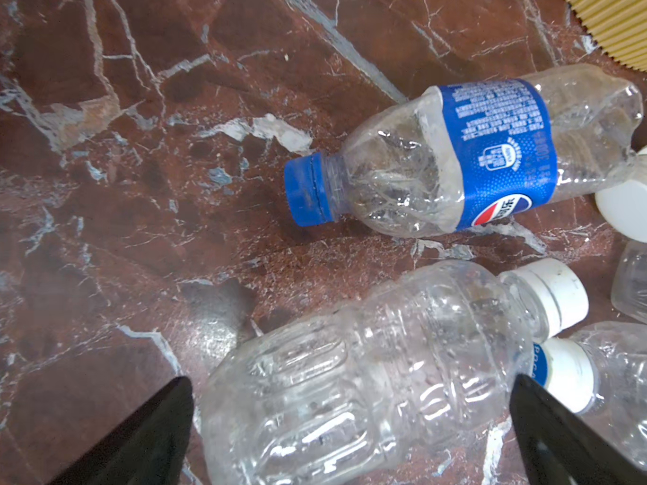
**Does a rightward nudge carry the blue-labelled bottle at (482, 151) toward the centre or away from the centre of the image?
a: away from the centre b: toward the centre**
a: away from the centre

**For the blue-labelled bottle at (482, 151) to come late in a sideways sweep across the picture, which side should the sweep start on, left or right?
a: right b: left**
b: left

